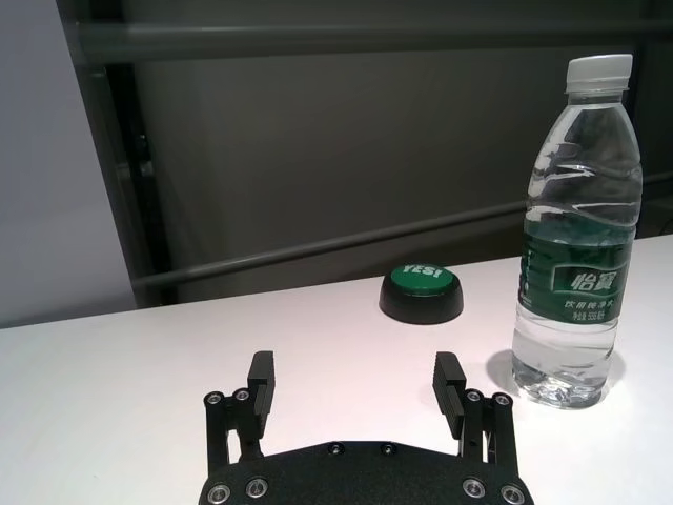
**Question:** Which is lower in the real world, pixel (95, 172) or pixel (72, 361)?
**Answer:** Pixel (72, 361) is lower.

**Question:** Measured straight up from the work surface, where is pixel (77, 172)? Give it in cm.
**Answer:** Its height is 15.4 centimeters.

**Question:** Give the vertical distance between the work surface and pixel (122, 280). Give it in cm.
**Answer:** Its height is 2.9 centimeters.

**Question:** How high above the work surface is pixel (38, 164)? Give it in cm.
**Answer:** Its height is 16.5 centimeters.

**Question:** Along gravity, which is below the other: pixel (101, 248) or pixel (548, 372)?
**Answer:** It's pixel (548, 372).

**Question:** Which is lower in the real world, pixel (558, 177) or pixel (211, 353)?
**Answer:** Pixel (211, 353) is lower.

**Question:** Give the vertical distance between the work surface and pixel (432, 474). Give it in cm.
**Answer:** Its height is 12.1 centimeters.

